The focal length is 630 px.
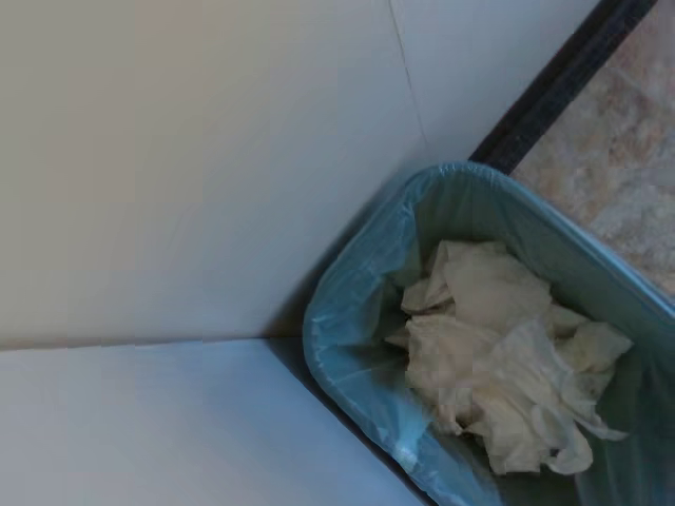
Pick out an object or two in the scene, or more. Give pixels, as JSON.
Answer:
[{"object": "crumpled white paper", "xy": [505, 369]}]

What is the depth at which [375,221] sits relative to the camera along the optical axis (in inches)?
19.40

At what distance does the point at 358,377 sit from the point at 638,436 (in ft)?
0.838

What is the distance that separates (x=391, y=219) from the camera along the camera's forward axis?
49.8 centimetres

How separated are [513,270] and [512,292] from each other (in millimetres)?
20

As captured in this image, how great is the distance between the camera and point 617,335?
0.557 metres

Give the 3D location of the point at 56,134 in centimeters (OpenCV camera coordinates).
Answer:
(-10.3, -4.4, 22.7)

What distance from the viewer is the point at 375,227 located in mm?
494

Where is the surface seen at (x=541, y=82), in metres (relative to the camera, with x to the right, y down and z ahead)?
(0.196, -0.175, 0.641)

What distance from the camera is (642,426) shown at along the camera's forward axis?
22.09 inches

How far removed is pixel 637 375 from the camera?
563mm

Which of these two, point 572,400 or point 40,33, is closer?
point 40,33

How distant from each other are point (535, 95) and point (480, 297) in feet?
0.737

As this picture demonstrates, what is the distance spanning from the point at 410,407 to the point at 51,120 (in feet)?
1.377

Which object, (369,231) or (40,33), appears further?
(369,231)

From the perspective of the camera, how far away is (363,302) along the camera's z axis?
0.544m

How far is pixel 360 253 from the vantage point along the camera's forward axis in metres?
0.499
